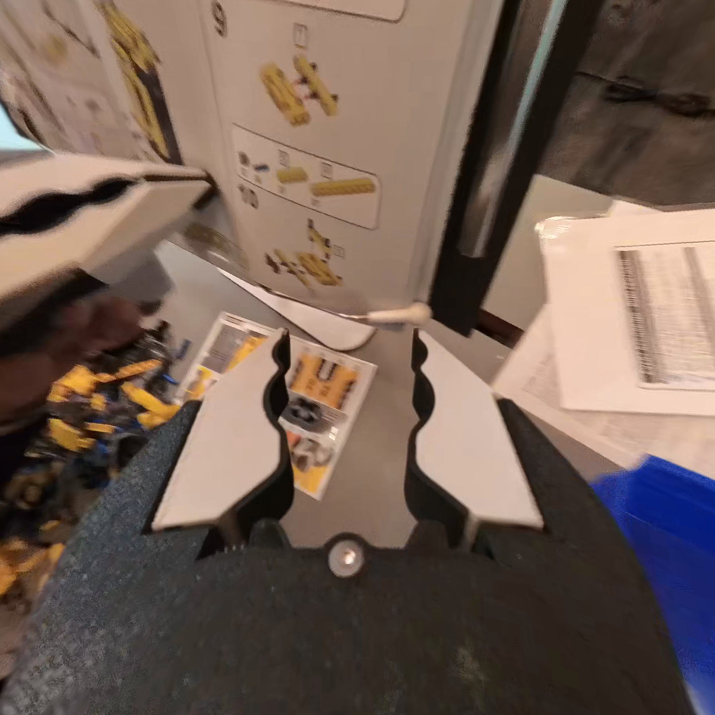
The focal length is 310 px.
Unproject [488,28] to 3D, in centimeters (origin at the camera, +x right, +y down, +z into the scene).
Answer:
(3.3, -8.1, 7.8)

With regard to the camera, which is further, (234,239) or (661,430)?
(661,430)

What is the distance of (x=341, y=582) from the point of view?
0.161 feet

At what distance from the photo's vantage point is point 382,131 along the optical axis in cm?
10.0

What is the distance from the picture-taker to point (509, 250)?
0.298 m

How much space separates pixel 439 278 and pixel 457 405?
0.219 ft

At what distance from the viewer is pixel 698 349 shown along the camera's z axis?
0.767 feet

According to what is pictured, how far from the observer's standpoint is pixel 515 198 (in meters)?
0.103

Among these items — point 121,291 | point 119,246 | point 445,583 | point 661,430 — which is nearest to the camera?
point 445,583

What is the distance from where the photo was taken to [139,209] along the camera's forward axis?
0.129 metres

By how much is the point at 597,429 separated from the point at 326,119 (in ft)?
0.864

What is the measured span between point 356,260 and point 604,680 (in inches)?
5.20

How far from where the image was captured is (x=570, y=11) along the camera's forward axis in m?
0.072

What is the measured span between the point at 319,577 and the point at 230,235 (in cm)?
16.3

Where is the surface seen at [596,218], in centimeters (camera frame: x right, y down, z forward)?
(21.9, -12.7, 28.7)

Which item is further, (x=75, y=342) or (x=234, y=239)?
(x=75, y=342)

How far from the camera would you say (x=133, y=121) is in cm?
14.9

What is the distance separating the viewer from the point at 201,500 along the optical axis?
64 millimetres

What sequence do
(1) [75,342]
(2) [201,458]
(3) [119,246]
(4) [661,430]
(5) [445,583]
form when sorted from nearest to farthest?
(5) [445,583], (2) [201,458], (3) [119,246], (1) [75,342], (4) [661,430]

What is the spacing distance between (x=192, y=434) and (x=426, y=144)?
0.109 meters

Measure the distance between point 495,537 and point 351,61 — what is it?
128mm

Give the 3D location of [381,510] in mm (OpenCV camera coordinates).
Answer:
(19, 123, 247)

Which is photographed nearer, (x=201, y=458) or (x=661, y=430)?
(x=201, y=458)
